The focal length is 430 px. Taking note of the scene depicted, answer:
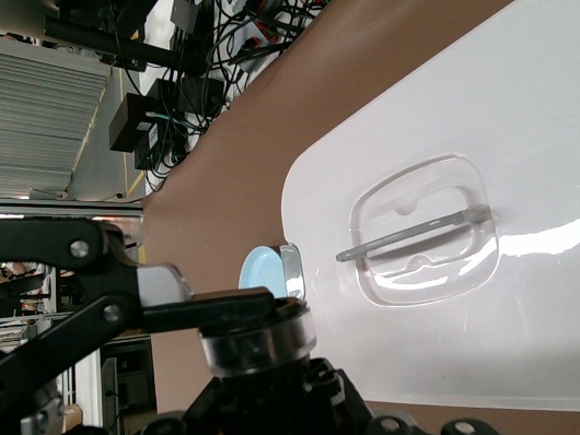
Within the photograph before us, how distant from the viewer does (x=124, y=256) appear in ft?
0.45

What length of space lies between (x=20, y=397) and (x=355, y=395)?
95 mm

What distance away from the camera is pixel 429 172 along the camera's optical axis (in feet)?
0.97

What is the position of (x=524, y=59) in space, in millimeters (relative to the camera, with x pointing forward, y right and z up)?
(239, 135, 91)

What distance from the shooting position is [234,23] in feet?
2.69

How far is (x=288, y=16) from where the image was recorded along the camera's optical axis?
72.8 cm

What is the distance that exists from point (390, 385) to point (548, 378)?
12.2cm

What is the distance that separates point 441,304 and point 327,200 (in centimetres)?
14.4

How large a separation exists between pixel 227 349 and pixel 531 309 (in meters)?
0.19

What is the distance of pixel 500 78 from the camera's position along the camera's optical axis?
0.25 meters

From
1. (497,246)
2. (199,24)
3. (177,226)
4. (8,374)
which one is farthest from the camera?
(177,226)

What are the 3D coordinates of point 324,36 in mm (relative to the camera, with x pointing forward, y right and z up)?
(638, 52, 269)

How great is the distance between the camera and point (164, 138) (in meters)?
1.15

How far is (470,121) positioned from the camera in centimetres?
26.8

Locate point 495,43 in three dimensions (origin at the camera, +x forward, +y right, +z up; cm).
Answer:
(25.5, 12.5, 10.6)

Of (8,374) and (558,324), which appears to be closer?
(8,374)

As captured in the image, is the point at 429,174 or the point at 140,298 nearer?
the point at 140,298

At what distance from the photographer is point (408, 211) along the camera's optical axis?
1.015 feet

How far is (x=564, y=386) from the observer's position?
8.44 inches

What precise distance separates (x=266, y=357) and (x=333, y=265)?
25.9 centimetres

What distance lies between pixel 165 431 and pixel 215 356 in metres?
0.02

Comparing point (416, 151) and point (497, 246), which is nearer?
point (497, 246)

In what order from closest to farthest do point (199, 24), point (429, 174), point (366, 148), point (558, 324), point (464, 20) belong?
point (558, 324)
point (429, 174)
point (366, 148)
point (464, 20)
point (199, 24)
